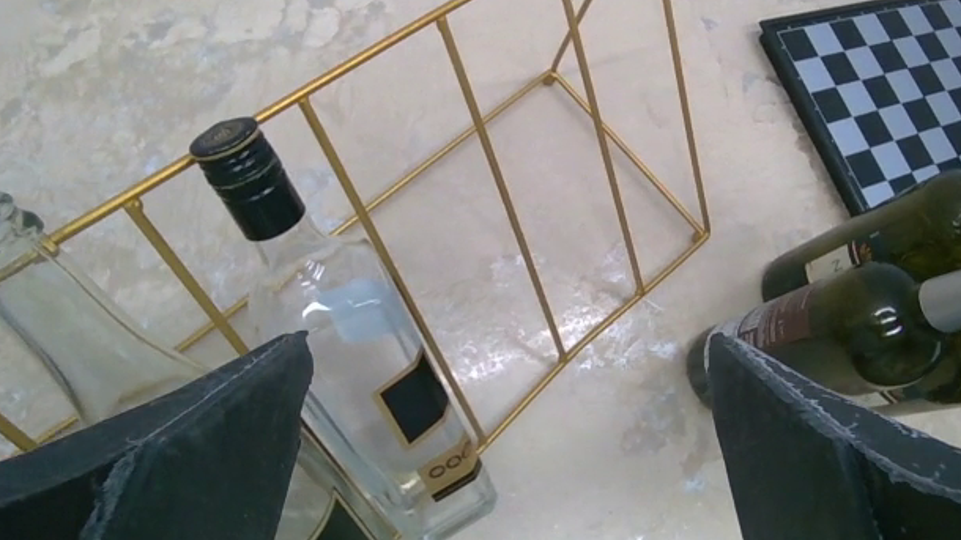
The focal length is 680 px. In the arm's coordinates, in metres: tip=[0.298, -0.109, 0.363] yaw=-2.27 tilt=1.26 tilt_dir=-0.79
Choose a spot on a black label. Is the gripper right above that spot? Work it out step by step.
Black label: pixel (415, 402)
Spot straight below the gripper: (408, 447)
Gap right in the picture ≈ 0.000 m
Gap up in the picture ≈ 0.021 m
Picture right, in the arm's axes = (cos(yaw), sin(yaw)) = (cos(-2.27), sin(-2.27)) = (-0.644, -0.765)
Picture up, in the arm's axes = (-sin(yaw), cos(yaw)) = (0.765, -0.644)
Move = gap right × picture right + gap up × picture up = 0.000 × (-0.644, -0.765) + 0.021 × (0.765, -0.644) = (0.016, -0.014) m
Goal = tip + move = (0.298, -0.109) + (0.016, -0.014) = (0.314, -0.123) m
Length of the move = √(0.016² + (-0.014)²) = 0.021 m
Lined up (within 0.02 m)? 0.021 ≥ 0.02, so no
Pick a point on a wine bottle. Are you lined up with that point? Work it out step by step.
Wine bottle: pixel (856, 329)
Spot straight below the gripper: (408, 447)
Gap right in the picture ≈ 0.232 m
Gap up in the picture ≈ 0.062 m
Picture right, in the arm's axes = (cos(yaw), sin(yaw)) = (cos(-2.27), sin(-2.27)) = (-0.644, -0.765)
Picture up, in the arm's axes = (-sin(yaw), cos(yaw)) = (0.765, -0.644)
Move = gap right × picture right + gap up × picture up = 0.232 × (-0.644, -0.765) + 0.062 × (0.765, -0.644) = (-0.102, -0.217) m
Goal = tip + move = (0.298, -0.109) + (-0.102, -0.217) = (0.196, -0.326) m
Length of the move = √((-0.102)² + (-0.217)²) = 0.240 m
Lined up (within 0.02 m)? 0.240 ≥ 0.02, so no
